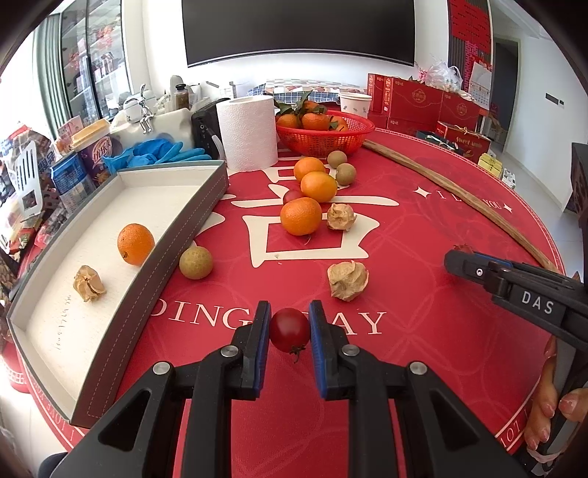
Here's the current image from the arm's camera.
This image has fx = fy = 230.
* **viewer distance to pixel (x=282, y=264) (centimeters):** 17.7
* **estimated depth of pixel (x=415, y=236) (centimeters):** 19.4
* **distance camera to pixel (x=152, y=295) (centimeters):** 14.5
* **pixel (x=312, y=316) z-depth (centimeters):** 10.4
* **range to pixel (x=370, y=366) (centimeters):** 6.7
* **camera depth of pixel (x=331, y=327) (centimeters):** 9.4
